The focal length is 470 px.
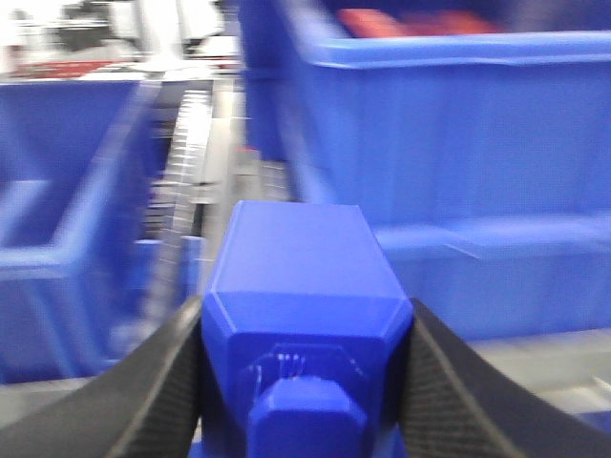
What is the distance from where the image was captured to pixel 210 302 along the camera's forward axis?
9.5 centimetres

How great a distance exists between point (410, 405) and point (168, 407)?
0.048m

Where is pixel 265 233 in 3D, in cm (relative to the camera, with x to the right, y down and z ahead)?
(-1.1, 0.5, 13.0)

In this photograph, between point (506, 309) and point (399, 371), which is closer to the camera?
point (399, 371)

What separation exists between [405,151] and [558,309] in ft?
0.940

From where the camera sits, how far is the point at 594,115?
36.6cm

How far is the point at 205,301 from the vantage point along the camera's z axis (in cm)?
9.6

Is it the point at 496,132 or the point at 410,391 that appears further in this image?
the point at 496,132

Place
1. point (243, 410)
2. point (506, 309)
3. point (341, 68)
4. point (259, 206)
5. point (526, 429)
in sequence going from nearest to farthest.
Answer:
point (526, 429) < point (243, 410) < point (259, 206) < point (341, 68) < point (506, 309)

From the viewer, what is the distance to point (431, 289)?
46.3 cm

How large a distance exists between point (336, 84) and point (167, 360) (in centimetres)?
29.0

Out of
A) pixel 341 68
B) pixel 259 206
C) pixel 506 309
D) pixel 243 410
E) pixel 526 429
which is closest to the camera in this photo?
pixel 526 429

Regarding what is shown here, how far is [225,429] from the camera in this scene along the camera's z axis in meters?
0.095

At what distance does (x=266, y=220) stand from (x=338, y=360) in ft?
0.198

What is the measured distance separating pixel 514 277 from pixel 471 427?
44.0 centimetres

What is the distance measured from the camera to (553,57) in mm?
331

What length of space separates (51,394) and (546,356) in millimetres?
535

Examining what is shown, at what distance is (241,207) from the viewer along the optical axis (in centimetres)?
15.3

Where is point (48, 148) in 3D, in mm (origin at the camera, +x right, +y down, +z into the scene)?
(-423, -108, 786)

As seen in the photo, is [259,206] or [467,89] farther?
[467,89]

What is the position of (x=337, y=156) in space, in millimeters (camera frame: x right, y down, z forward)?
(25, -46, 376)

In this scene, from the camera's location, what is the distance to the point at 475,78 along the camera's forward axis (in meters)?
0.339

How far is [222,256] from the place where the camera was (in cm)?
11.2
